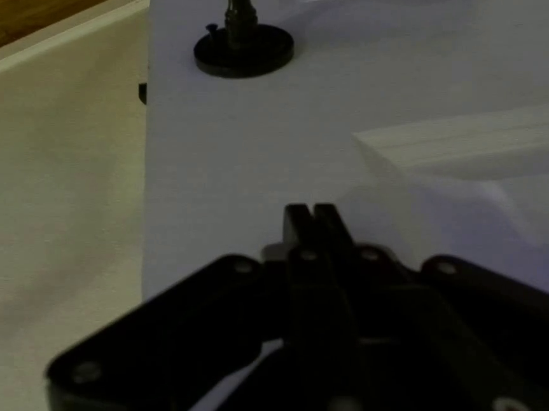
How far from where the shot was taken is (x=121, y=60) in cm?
86.1

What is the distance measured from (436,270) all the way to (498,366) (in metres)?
0.04

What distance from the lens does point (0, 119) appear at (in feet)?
2.78

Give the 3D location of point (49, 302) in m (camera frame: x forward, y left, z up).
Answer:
(0.477, 0.239, -0.104)

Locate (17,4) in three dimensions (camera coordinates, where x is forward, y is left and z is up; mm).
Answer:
(1081, 627, 492)

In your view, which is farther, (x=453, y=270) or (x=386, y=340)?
(x=453, y=270)

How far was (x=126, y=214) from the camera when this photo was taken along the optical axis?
540 mm

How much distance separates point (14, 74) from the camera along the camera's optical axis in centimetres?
100.0

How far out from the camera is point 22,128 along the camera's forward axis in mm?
790

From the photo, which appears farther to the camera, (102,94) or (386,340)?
(102,94)

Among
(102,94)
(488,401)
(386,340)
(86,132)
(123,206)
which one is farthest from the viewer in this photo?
(102,94)

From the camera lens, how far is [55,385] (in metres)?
0.08

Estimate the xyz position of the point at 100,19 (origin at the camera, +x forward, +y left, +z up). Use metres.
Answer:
(1.042, 0.402, 0.432)

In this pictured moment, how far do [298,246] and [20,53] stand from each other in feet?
3.84

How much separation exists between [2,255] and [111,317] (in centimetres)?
22.2

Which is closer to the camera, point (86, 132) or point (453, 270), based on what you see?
point (453, 270)

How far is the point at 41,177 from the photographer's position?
65.8 centimetres

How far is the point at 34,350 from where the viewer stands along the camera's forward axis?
438 mm

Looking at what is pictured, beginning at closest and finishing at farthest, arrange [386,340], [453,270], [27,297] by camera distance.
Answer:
[386,340], [453,270], [27,297]

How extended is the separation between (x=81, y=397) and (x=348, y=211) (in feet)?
0.51

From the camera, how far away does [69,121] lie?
75.3cm

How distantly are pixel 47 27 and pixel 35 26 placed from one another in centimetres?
3.2

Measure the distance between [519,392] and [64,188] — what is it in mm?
634
